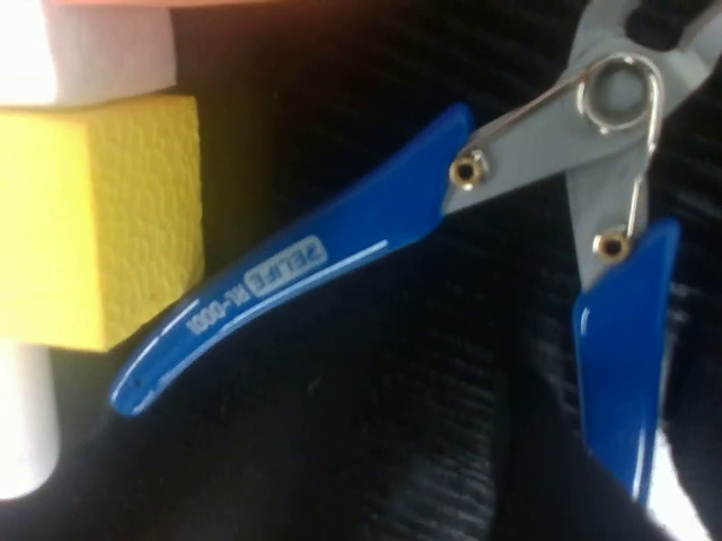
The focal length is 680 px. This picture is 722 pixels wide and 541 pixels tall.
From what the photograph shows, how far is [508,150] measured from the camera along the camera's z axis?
102 mm

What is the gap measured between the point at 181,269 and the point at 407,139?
4.3cm

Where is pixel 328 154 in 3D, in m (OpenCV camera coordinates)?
(-0.004, -0.020, 0.112)

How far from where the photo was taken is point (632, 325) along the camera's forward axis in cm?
10.7

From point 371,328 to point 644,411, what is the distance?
0.155 feet

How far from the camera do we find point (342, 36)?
10.5cm

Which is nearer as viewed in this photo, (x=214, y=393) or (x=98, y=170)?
(x=98, y=170)

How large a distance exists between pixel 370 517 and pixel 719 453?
66mm

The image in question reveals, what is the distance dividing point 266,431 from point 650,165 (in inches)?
3.32

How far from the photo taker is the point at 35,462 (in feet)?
0.417

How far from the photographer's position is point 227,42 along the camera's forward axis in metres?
0.108

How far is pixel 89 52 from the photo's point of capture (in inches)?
3.43

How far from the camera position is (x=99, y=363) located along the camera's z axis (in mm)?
135

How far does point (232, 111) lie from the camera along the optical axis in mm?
112

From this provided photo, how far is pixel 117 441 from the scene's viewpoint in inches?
5.62

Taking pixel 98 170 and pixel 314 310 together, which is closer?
pixel 98 170

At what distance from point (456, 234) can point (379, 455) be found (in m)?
0.048

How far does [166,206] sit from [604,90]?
67 mm

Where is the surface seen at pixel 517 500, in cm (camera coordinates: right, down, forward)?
(1.8, 2.4, 7.3)

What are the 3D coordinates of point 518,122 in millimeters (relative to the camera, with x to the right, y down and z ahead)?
(25, -23, 100)

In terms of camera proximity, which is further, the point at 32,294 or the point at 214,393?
the point at 214,393
